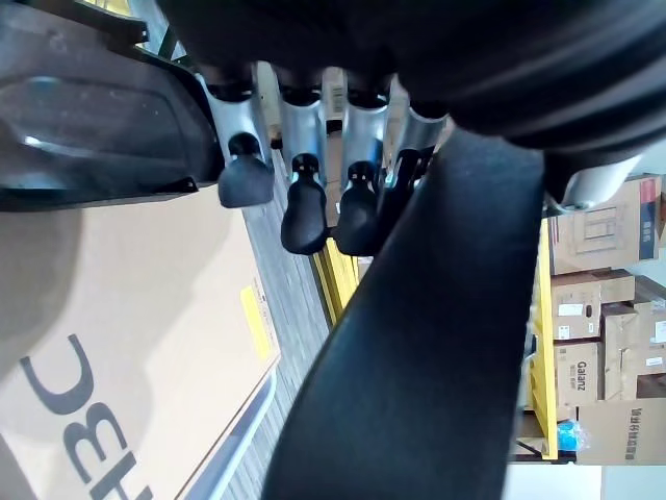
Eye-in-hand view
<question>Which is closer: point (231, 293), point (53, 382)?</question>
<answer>point (53, 382)</answer>
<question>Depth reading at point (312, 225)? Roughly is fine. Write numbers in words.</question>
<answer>one hundred one millimetres</answer>
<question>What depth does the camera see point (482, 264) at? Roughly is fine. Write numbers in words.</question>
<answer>seventy-seven millimetres</answer>
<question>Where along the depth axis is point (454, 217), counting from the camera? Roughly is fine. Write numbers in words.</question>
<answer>eighty-five millimetres</answer>
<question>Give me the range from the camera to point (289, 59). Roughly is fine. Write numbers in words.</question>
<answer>seventy millimetres</answer>
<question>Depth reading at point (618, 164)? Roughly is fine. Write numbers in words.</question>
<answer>seventy millimetres</answer>
